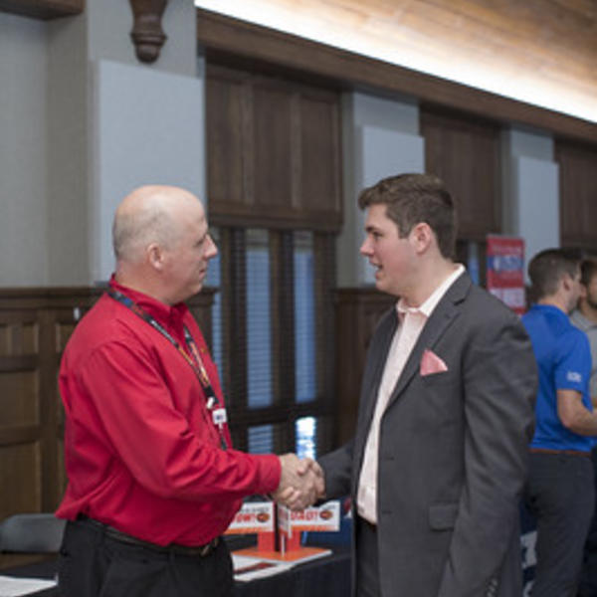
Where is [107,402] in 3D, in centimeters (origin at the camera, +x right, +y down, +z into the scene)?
(-42, 23, 232)

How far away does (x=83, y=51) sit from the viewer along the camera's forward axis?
5.35m

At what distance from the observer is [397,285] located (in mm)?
2514

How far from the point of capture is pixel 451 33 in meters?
8.04

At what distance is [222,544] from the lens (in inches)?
105

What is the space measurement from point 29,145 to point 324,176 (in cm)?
245

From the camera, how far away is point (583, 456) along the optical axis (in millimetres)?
4371

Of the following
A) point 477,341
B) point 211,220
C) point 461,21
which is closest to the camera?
point 477,341

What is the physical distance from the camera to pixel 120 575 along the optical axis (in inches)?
95.1

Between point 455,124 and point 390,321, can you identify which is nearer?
point 390,321

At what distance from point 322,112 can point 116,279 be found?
4993mm

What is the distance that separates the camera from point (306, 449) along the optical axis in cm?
715

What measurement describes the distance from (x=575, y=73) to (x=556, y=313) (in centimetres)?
611

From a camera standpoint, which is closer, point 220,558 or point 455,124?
point 220,558

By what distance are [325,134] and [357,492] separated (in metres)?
5.06

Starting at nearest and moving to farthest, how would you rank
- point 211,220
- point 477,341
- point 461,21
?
1. point 477,341
2. point 211,220
3. point 461,21

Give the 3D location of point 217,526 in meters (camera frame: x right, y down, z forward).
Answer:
(-0.20, 0.56, 2.55)

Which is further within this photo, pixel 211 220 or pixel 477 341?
pixel 211 220

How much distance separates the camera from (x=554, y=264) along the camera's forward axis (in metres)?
4.36

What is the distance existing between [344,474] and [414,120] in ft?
17.9

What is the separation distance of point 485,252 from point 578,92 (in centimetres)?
207

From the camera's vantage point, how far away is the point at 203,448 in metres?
2.37

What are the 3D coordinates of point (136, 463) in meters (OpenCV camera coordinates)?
(-0.36, 0.36, 2.30)
